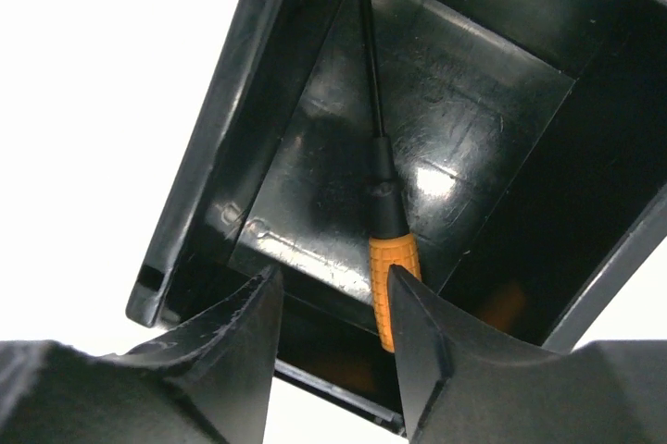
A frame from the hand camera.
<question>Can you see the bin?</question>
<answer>Yes</answer>
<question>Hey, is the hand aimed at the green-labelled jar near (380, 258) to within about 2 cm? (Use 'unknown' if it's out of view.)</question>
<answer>unknown</answer>
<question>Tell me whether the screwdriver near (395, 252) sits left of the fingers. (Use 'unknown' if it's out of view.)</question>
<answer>No</answer>
